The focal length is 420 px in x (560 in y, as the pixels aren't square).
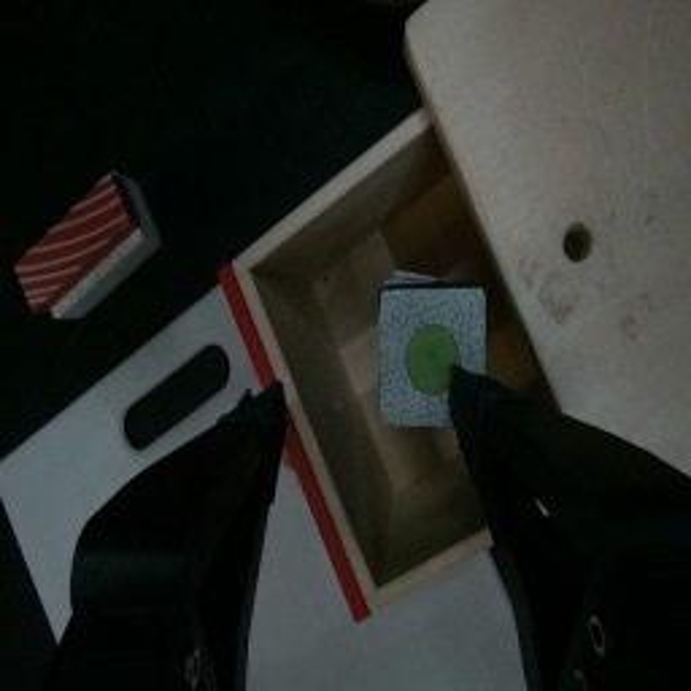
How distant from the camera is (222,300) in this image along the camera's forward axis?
262 millimetres

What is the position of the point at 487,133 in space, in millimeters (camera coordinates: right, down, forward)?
(43, -50, 131)

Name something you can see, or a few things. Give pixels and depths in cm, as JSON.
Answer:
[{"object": "green-centred sushi roll", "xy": [430, 357], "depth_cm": 14.8}, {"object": "pale wooden box", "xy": [570, 190], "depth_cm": 12.7}]

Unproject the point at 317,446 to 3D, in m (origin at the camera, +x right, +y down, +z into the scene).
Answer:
(-0.012, 0.028, 0.158)

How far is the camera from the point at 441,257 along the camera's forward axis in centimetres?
23.3

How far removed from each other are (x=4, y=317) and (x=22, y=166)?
78 mm

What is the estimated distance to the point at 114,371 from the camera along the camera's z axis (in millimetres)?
275

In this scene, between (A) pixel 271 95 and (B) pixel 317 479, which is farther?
(A) pixel 271 95

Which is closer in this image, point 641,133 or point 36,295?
point 641,133

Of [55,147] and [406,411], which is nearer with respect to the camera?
[406,411]

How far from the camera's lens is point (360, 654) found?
255 millimetres

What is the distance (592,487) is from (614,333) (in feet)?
0.217

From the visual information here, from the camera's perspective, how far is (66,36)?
10.83 inches

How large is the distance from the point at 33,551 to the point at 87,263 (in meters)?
0.162

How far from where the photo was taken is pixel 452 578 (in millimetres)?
245

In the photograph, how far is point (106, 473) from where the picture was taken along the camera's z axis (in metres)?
0.278

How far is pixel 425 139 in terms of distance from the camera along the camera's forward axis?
15.3 centimetres

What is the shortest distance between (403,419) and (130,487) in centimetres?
9.4
